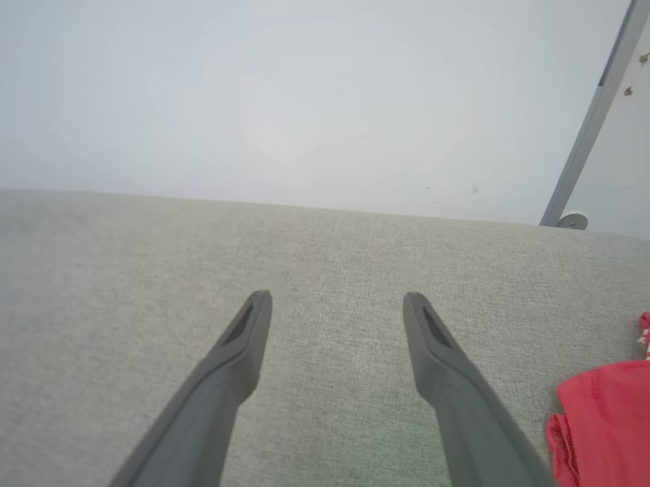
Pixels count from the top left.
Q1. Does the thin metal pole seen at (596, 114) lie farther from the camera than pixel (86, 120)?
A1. No.

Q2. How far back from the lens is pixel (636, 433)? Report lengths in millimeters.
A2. 141 millimeters.

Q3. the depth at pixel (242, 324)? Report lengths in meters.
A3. 0.09 meters.

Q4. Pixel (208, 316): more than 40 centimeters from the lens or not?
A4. No.

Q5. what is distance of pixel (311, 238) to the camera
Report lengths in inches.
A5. 12 inches.

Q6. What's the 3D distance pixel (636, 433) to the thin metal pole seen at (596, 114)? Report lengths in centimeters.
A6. 39 centimeters.

